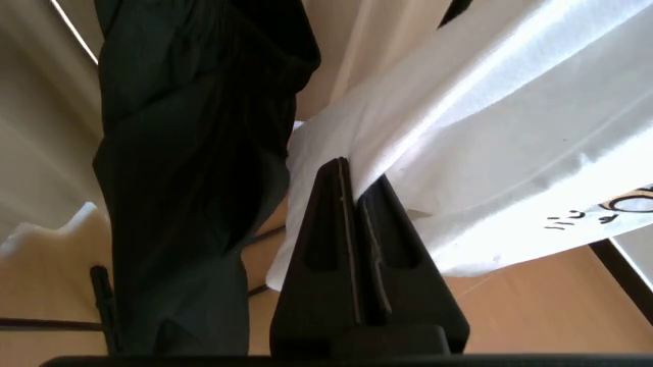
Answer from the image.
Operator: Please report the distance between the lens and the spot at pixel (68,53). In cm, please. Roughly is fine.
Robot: Close to 64 centimetres.
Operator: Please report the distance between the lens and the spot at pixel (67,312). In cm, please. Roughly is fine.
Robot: Close to 99 centimetres.
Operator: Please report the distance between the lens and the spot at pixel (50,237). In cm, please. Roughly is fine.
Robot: Close to 108 centimetres.
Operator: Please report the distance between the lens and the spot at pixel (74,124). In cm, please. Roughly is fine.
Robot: Close to 79 centimetres.
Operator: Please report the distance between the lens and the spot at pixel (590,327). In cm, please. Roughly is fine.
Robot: Close to 116 centimetres.
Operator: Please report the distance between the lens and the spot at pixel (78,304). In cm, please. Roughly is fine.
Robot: Close to 101 centimetres.
